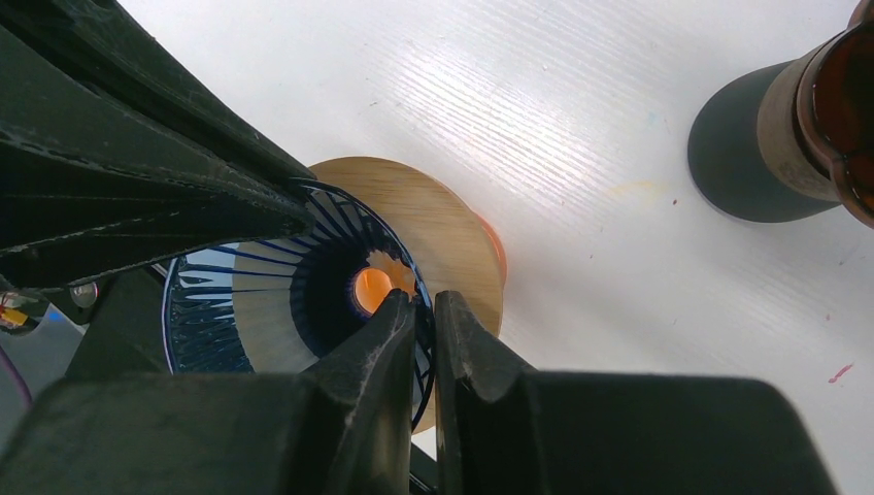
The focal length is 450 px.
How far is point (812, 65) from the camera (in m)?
0.157
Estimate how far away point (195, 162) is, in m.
0.106
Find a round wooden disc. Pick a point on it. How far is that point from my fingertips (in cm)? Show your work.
Where the fingertips would meet: at (426, 300), depth ≈ 14.9 cm
Round wooden disc: at (426, 213), depth ≈ 17.3 cm
Ahead = object depth - fingertip depth = 17.3 - 14.9 = 2.4 cm
Right of the fingertips ≈ 0.0 cm
Down from the fingertips ≈ -3.0 cm
Total distance = √(ahead² + right² + down²) = √(2.4² + 0.0² + (-3.0)²) = 3.8 cm
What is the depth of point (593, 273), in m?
0.297
